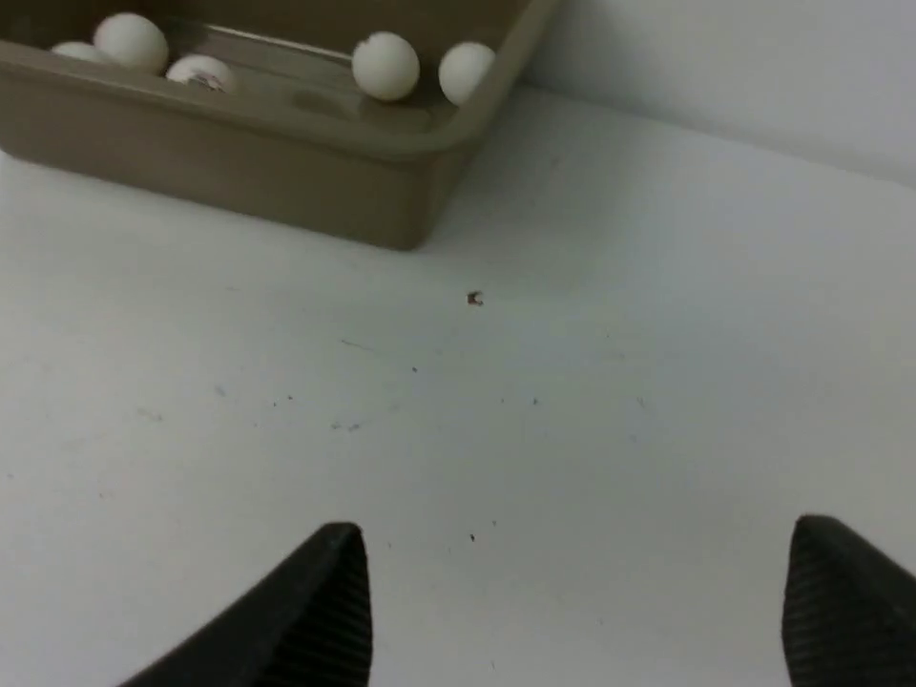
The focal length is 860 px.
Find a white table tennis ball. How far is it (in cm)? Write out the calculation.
Pixel: (384, 55)
Edges: (352, 66), (419, 66)
Size in the image = 419 - 352 = 67 px
Real size ≈ 4.0 cm
Distance from the camera = focal length * real size / size in the image = 860 * 4.0 / 67 = 51.3 cm
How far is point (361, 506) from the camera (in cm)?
37.2
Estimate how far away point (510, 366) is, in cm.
43.5
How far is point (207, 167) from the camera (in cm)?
43.1
